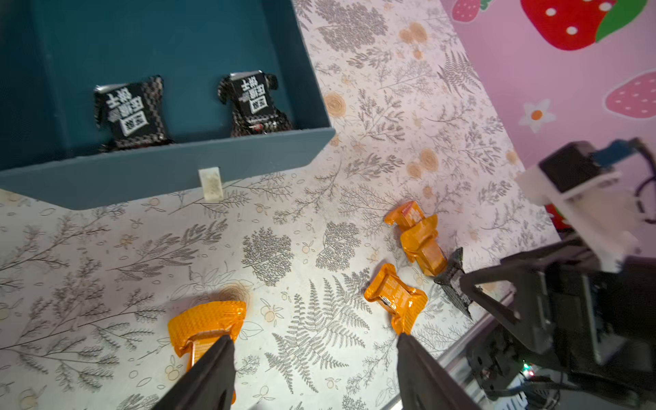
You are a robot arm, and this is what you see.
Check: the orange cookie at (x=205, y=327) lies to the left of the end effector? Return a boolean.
True
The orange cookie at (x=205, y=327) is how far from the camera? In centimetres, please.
Somewhere near 21.1 centimetres.
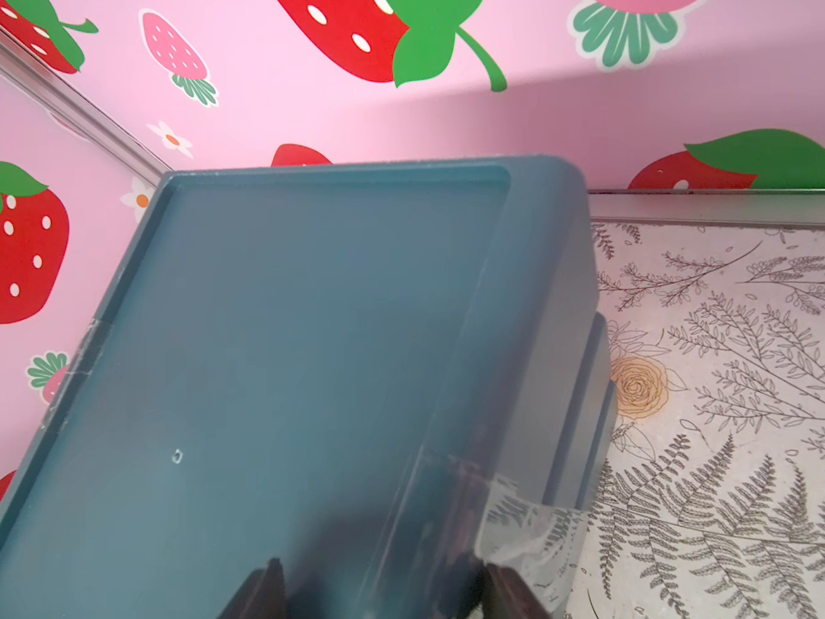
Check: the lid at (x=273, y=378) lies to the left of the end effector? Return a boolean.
True
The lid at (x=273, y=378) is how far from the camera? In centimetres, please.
Somewhere near 12.7 centimetres.
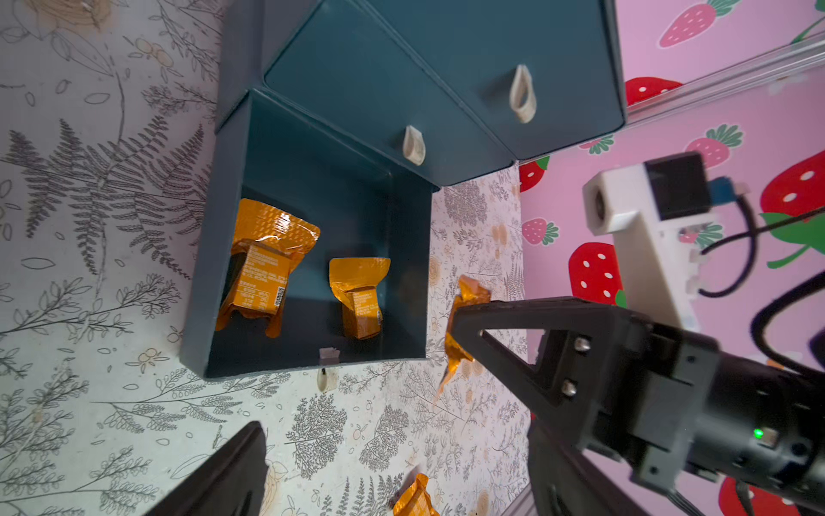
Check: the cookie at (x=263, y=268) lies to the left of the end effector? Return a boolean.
True
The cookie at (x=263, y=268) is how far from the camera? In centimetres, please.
Somewhere near 20.3 centimetres.
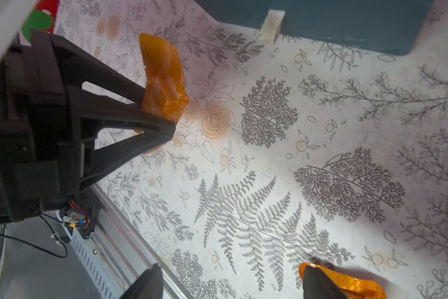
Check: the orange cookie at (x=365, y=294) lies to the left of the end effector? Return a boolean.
False
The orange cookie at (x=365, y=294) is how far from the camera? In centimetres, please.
Somewhere near 14.9 centimetres.
